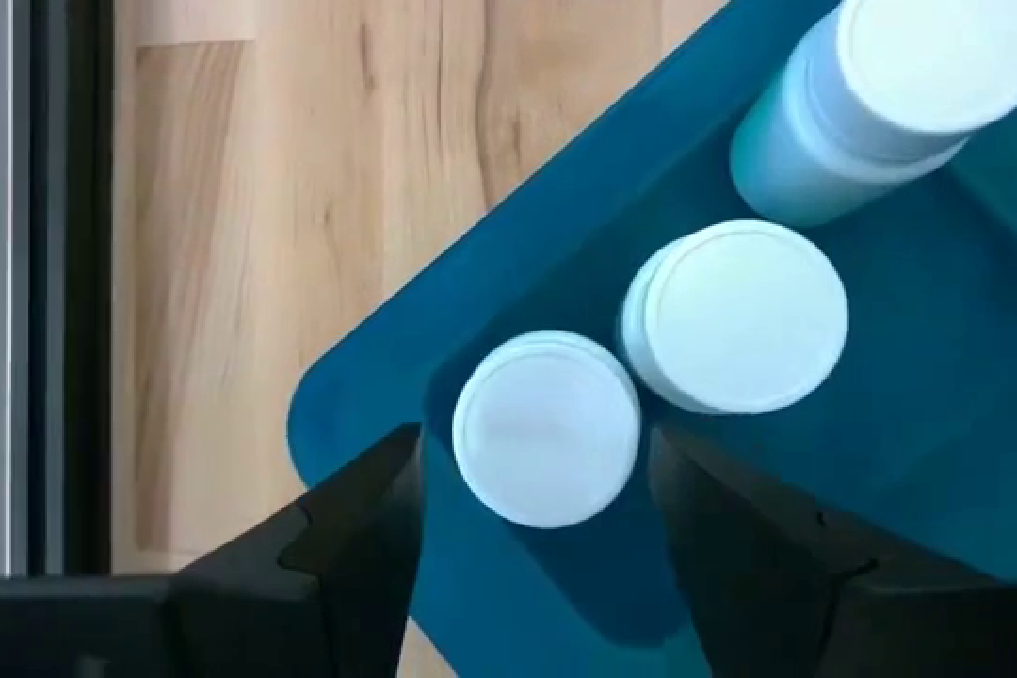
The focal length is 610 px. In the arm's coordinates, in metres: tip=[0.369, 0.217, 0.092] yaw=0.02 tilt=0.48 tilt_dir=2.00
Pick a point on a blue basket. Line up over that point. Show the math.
Blue basket: at (935, 439)
Spot straight below the gripper: (545, 448)
Offset right in the image ≈ 0.103 m
Offset up in the image ≈ -0.003 m
Image right, in the arm's axes = (cos(yaw), sin(yaw)) = (cos(0.02), sin(0.02)) = (1.000, 0.020)
Image up, in the arm's axes = (-sin(yaw), cos(yaw)) = (-0.020, 1.000)
Move = offset right × image right + offset up × image up = 0.103 × (1.000, 0.020) + (-0.003) × (-0.020, 1.000) = (0.103, -0.001) m
Target = tip + move = (0.369, 0.217) + (0.103, -0.001) = (0.472, 0.216) m
Distance to move = √(0.103² + (-0.001)²) = 0.103 m
Lined up before the move (within 0.02 m)? 0.103 ≥ 0.02, so no
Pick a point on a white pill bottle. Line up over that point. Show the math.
White pill bottle: at (908, 72)
Spot straight below the gripper: (545, 448)
Offset right in the image ≈ 0.065 m
Offset up in the image ≈ 0.066 m
Image right, in the arm's axes = (cos(yaw), sin(yaw)) = (cos(0.02), sin(0.02)) = (1.000, 0.020)
Image up, in the arm's axes = (-sin(yaw), cos(yaw)) = (-0.020, 1.000)
Move = offset right × image right + offset up × image up = 0.065 × (1.000, 0.020) + 0.066 × (-0.020, 1.000) = (0.064, 0.067) m
Target = tip + move = (0.369, 0.217) + (0.064, 0.067) = (0.433, 0.284) m
Distance to move = √(0.064² + 0.067²) = 0.093 m
Lined up before the move (within 0.02 m)? 0.093 ≥ 0.02, so no
